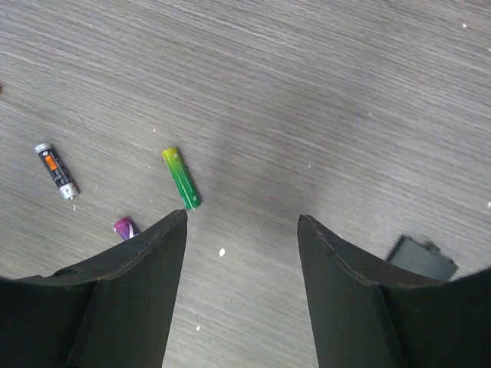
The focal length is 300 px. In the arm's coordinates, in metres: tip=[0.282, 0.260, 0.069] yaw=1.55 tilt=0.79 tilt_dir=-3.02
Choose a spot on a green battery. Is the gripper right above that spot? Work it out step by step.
Green battery: at (181, 178)
Where the gripper would land: (254, 203)
Offset right in the image ~ -0.046 m
Offset up in the image ~ 0.017 m
Image right, in the arm's axes = (cos(yaw), sin(yaw)) = (cos(1.55), sin(1.55)) = (0.021, 1.000)
Image up, in the arm's axes = (-sin(yaw), cos(yaw)) = (-1.000, 0.021)
Move = offset right * image right + offset up * image up = -0.046 * (0.021, 1.000) + 0.017 * (-1.000, 0.021) = (-0.018, -0.046) m
New position = tip + move = (0.282, 0.260) + (-0.018, -0.046) = (0.264, 0.214) m
Length of the move = sqrt((-0.018)**2 + (-0.046)**2) = 0.049 m
Lined up (within 0.02 m)? 0.049 >= 0.02, so no
